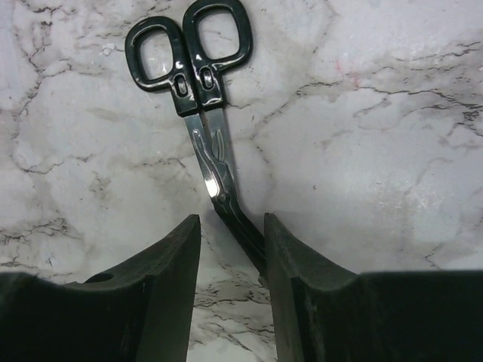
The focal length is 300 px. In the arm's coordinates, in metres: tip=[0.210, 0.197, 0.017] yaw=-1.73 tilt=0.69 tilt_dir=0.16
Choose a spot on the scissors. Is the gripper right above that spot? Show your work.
Scissors: at (193, 81)
Where the gripper would land: (232, 220)
Gap right in the image ≈ -0.018 m
Gap up in the image ≈ 0.069 m
Image right, in the arm's axes = (cos(yaw), sin(yaw)) = (cos(-1.73), sin(-1.73)) = (-0.159, -0.987)
Image up, in the arm's axes = (-sin(yaw), cos(yaw)) = (0.987, -0.159)
Move = gap right · image right + gap up · image up = -0.018 · (-0.159, -0.987) + 0.069 · (0.987, -0.159) = (0.071, 0.007) m
Target = tip + move = (0.210, 0.197) + (0.071, 0.007) = (0.281, 0.204) m
Distance to move = √(0.071² + 0.007²) = 0.071 m
Lined up (within 0.02 m)? 0.071 ≥ 0.02, so no
